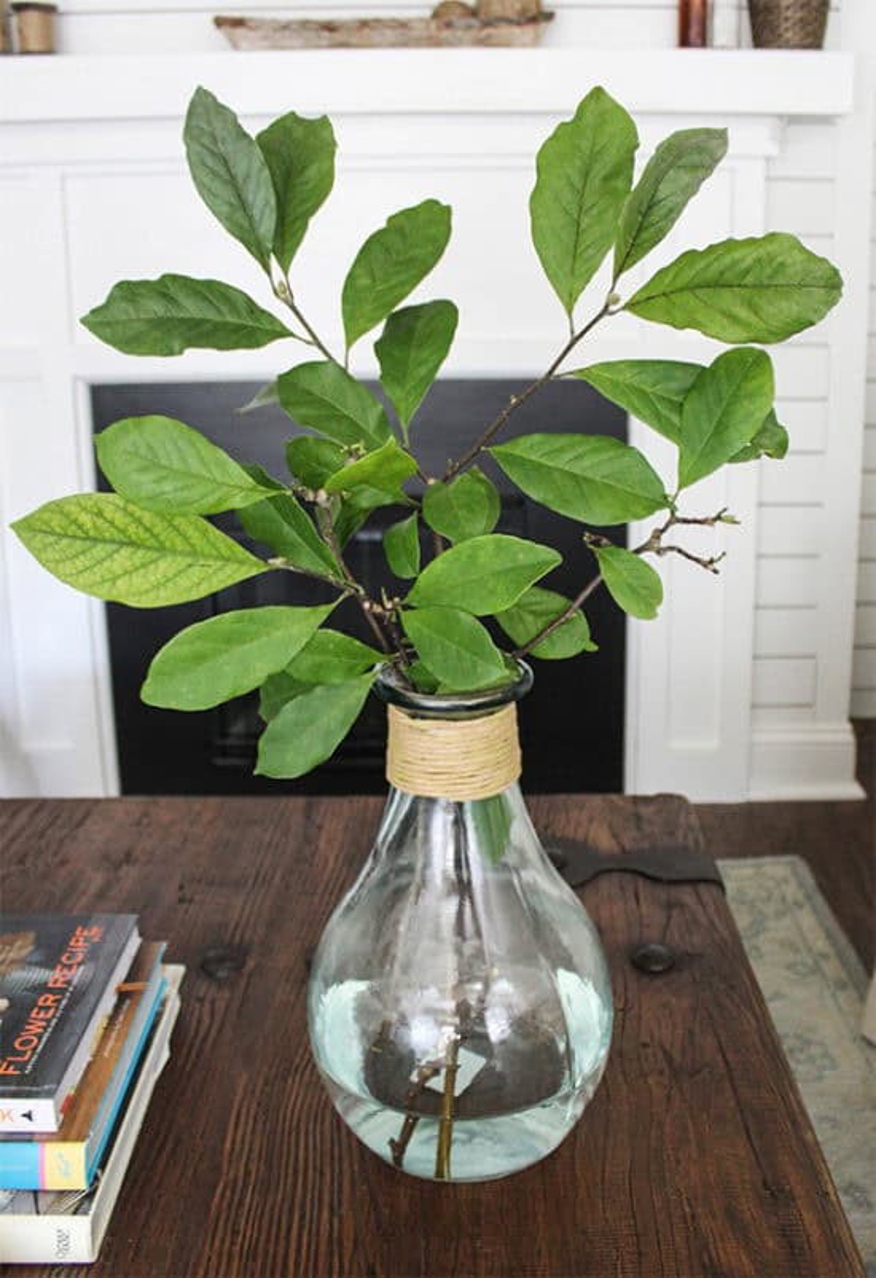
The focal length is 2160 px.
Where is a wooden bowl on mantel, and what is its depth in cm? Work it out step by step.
Location: (376, 32)
Edges: (223, 32), (542, 32)
Size in the image = 542 - 223 = 319 px
Actual size ≈ 46.7 cm
Depth = focal length · actual size / size in the image = 2160 · 46.7 / 319 = 316.2 cm
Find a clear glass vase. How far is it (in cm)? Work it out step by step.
Location: (457, 983)
Edges: (453, 697), (467, 1179)
Size in the image = √((467 - 453)² + (1179 - 697)²) = 482 px
Actual size ≈ 31.7 cm
Depth = focal length · actual size / size in the image = 2160 · 31.7 / 482 = 142.1 cm
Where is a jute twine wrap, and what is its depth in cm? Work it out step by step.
Location: (453, 754)
Edges: (387, 756), (520, 752)
Size in the image = √((520 - 387)² + (756 - 752)²) = 133 px
Actual size ≈ 8.4 cm
Depth = focal length · actual size / size in the image = 2160 · 8.4 / 133 = 136.4 cm
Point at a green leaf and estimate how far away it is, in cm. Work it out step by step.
Location: (134, 550)
Edges: (13, 528), (265, 569)
Size in the image = √((265 - 13)² + (569 - 528)²) = 255 px
Actual size ≈ 14.3 cm
Depth = focal length · actual size / size in the image = 2160 · 14.3 / 255 = 121.1 cm
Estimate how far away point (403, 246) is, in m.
1.343
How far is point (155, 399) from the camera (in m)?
3.349
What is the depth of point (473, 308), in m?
3.296
